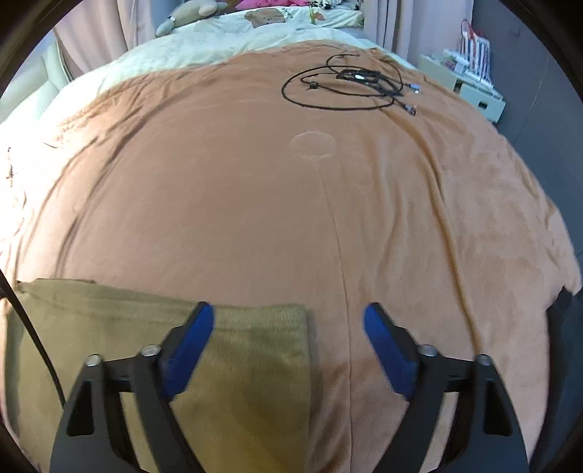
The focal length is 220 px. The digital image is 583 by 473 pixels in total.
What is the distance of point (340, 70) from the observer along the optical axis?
365 mm

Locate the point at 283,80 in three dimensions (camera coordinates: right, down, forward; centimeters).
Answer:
(-0.9, -30.4, 34.8)

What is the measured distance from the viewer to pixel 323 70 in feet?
1.204

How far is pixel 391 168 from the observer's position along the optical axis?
24.2cm

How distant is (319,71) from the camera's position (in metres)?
0.365

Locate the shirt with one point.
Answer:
(127, 327)

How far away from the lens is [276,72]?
36.7 centimetres

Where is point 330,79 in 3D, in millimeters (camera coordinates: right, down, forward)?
(79, -312, 347)

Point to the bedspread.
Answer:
[254, 181]

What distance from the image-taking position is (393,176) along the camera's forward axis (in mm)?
237

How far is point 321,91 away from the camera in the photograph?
0.327m

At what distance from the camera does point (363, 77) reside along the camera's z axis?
0.350 m
